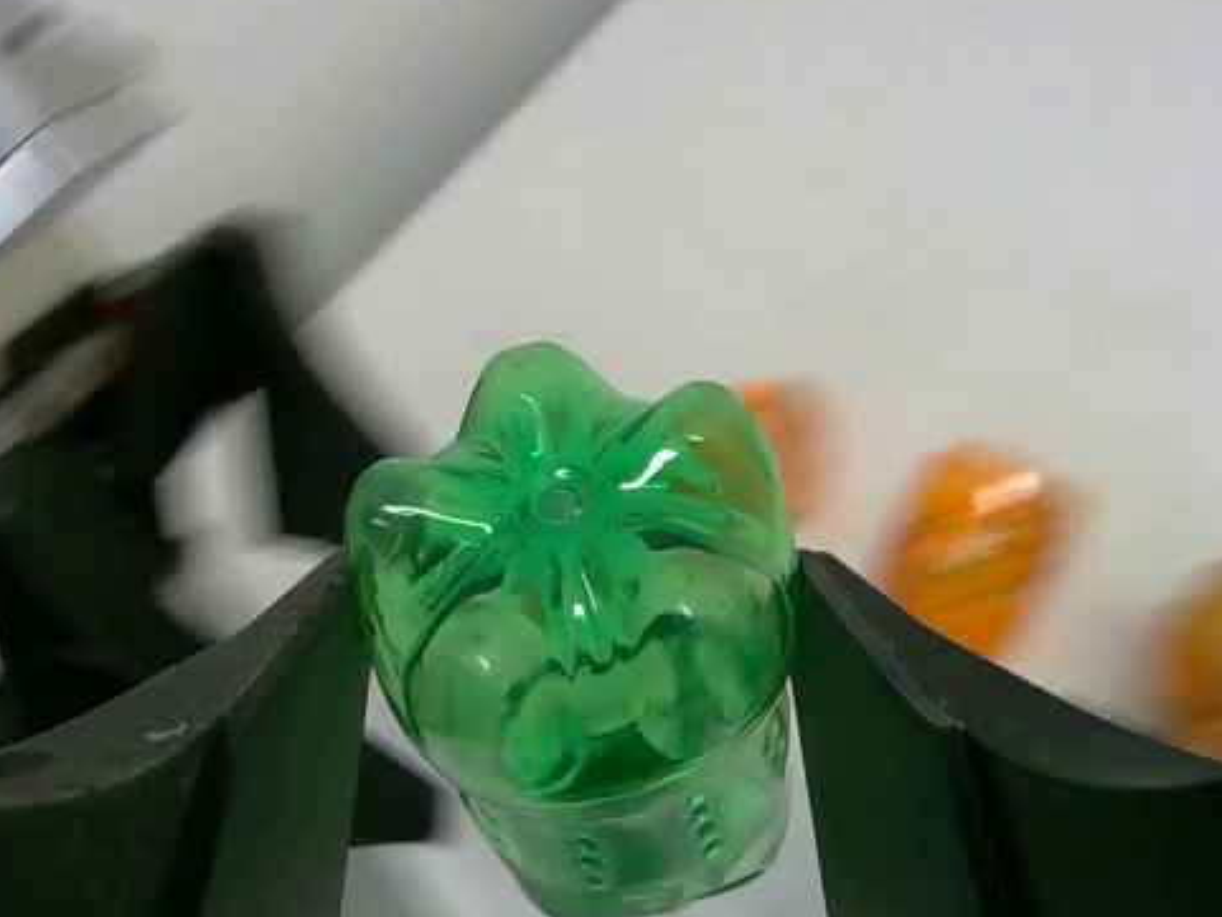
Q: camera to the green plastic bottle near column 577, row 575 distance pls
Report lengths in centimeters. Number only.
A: 12.0
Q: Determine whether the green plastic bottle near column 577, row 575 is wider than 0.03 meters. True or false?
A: true
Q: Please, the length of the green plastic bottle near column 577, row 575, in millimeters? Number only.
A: 86
